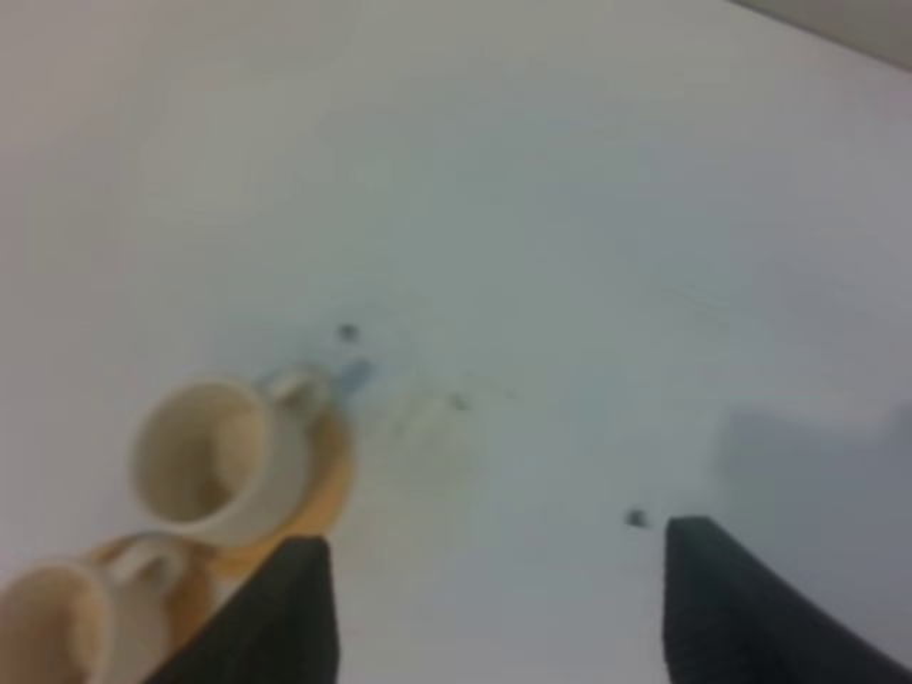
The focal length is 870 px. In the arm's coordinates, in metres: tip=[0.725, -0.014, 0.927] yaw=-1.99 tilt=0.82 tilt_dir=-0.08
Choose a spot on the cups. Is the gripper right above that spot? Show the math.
Cups: pixel (50, 629)
Where the gripper would land: (629, 624)
Offset right in the picture: about -0.182 m
Offset up in the picture: about 0.001 m
Picture right, in the arm's axes = (cos(yaw), sin(yaw)) = (cos(-1.99), sin(-1.99)) = (-0.407, -0.913)
Picture up, in the arm's axes = (-sin(yaw), cos(yaw)) = (0.913, -0.407)
Move = offset right * picture right + offset up * picture up = -0.182 * (-0.407, -0.913) + 0.001 * (0.913, -0.407) = (0.075, 0.166) m
New position = tip + move = (0.725, -0.014) + (0.075, 0.166) = (0.800, 0.152) m
Distance to move = sqrt(0.075^2 + 0.166^2) = 0.182 m
Lined up (within 0.02 m)? 0.182 >= 0.02, so no
